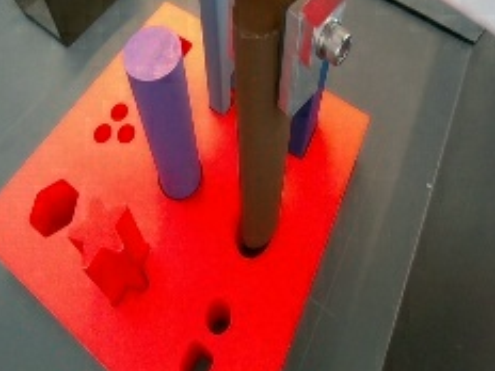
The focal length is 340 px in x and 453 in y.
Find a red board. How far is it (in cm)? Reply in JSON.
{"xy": [212, 303], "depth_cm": 22.5}
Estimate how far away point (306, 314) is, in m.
0.267
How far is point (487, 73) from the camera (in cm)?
33.7
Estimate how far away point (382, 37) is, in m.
0.410
